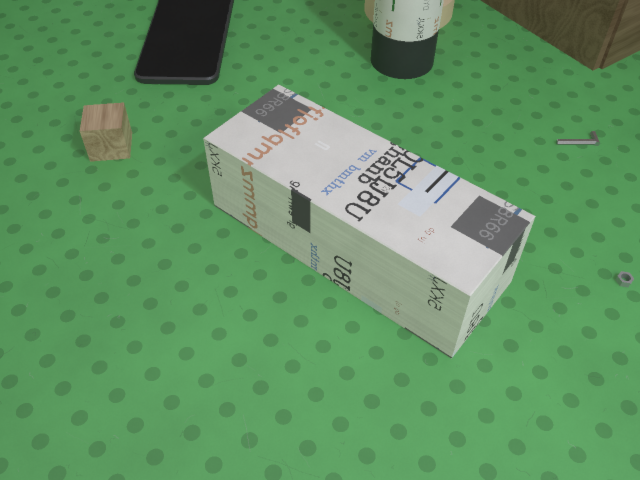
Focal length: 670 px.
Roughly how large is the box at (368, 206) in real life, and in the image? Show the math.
Actual span ≈ 21.9 cm
Endpoints: (231, 118), (501, 292)
Span in the image = √((501 − 231)² + (292 − 118)²) = 321 px
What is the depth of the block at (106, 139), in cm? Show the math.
Actual span ≈ 4.5 cm
Endpoints: (103, 104), (108, 159)
Span in the image = √((108 − 103)² + (159 − 104)²) = 55 px
Distance from the camera = focal length × actual span / span in the image = 670 × 4.5 / 55 = 54.8 cm
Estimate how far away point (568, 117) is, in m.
0.581
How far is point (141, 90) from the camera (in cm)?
60.3
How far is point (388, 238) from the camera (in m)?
0.398
